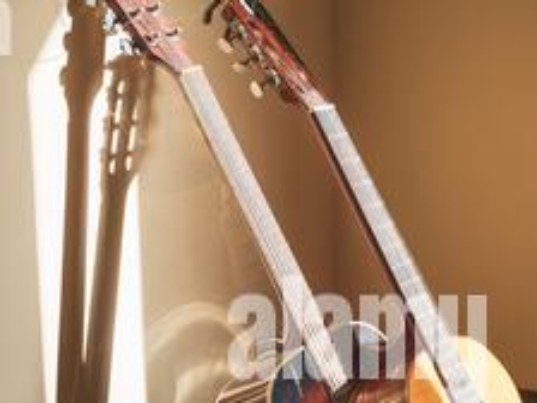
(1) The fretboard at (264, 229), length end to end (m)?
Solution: Approximately 0.43 m
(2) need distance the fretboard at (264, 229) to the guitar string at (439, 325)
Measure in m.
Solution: Approximately 0.25 m
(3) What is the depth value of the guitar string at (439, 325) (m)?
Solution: Approximately 2.09 m
